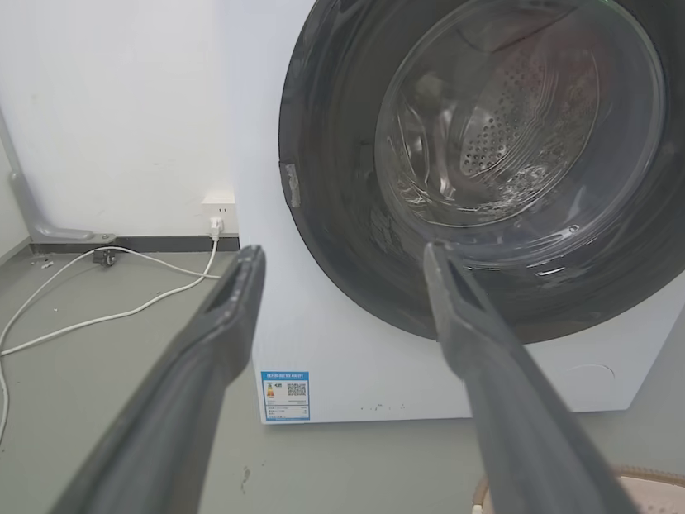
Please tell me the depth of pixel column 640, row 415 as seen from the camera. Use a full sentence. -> From the viewpoint of this photo, pixel column 640, row 415 is 72.5 cm away.
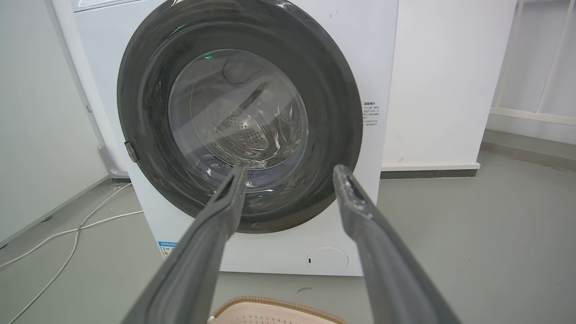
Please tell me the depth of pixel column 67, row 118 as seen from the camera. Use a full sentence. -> From the viewpoint of this photo, pixel column 67, row 118 is 108.8 cm away.
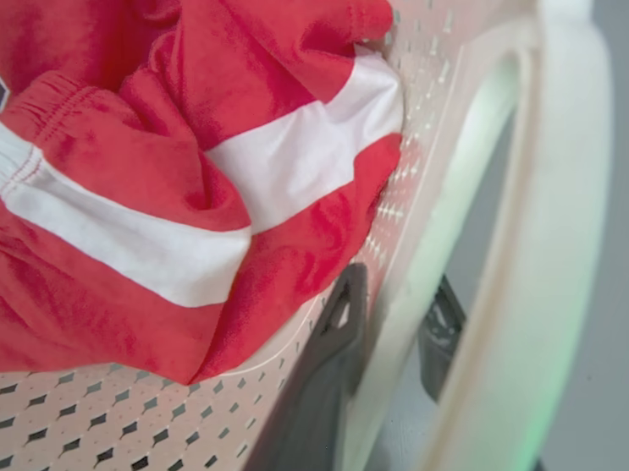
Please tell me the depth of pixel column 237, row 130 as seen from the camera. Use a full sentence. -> From the viewpoint of this photo, pixel column 237, row 130 is 21.4 cm away.
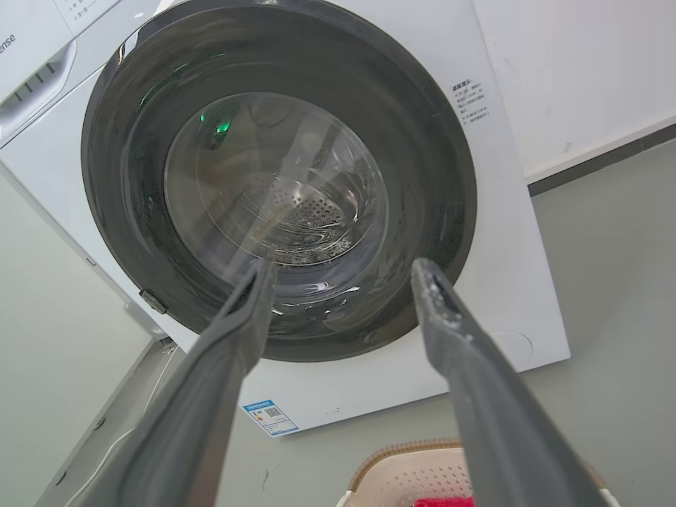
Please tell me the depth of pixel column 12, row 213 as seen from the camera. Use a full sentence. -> From the viewpoint of this photo, pixel column 12, row 213 is 113.2 cm away.
